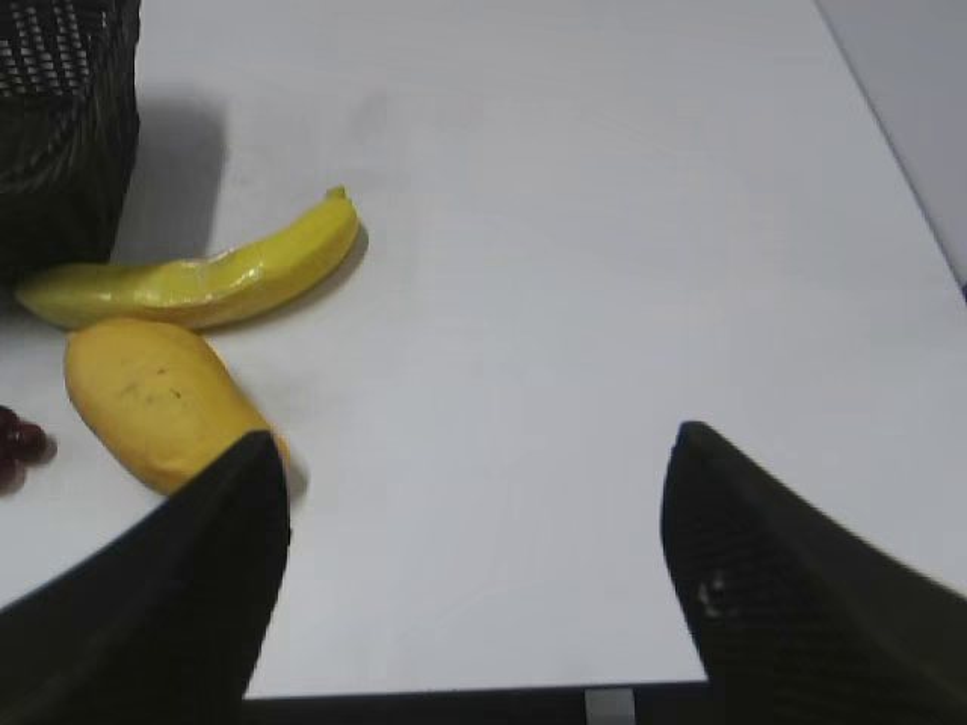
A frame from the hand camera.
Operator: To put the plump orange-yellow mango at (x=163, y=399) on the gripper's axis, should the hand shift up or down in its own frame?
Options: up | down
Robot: down
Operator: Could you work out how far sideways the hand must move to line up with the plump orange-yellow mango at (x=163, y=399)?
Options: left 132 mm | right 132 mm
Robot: left 132 mm
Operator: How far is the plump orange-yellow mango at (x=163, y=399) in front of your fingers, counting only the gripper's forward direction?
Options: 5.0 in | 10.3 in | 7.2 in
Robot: 7.2 in
